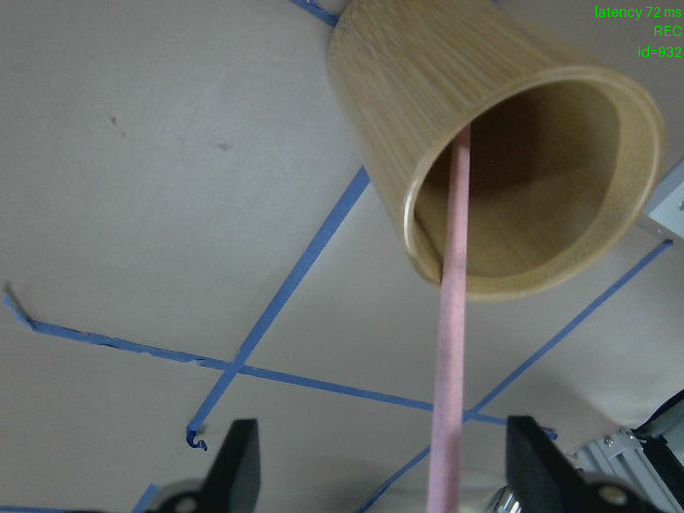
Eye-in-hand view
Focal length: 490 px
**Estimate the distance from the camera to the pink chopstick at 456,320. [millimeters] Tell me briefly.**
Close to 140 millimeters.

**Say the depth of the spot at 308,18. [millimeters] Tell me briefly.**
Depth: 224 millimeters.

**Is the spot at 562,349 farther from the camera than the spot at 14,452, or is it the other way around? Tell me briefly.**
Looks like the spot at 562,349.

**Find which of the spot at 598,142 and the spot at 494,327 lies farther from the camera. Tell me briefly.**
The spot at 494,327 is further away.

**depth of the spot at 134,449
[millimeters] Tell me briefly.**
About 413 millimeters from the camera.

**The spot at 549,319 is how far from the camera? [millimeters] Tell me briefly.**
411 millimeters.

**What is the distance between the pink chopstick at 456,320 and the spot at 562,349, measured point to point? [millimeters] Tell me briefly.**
Roughly 353 millimeters.

